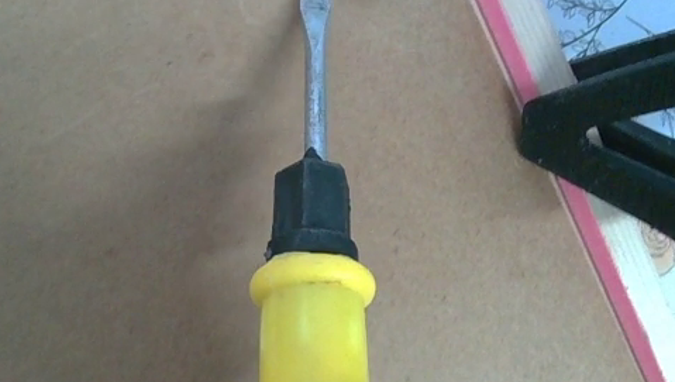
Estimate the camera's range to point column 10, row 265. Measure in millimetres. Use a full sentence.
The camera sees point column 10, row 265 at a depth of 97 mm.
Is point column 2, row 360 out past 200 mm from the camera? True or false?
false
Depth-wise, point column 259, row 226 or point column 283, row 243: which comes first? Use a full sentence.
Looking at point column 259, row 226 and point column 283, row 243, the camera sits closer to point column 283, row 243.
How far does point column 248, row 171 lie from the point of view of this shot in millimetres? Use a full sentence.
The distance from the camera to point column 248, row 171 comes out to 120 mm.
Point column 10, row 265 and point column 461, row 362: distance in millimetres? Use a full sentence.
From point column 10, row 265 to point column 461, row 362 it is 96 mm.
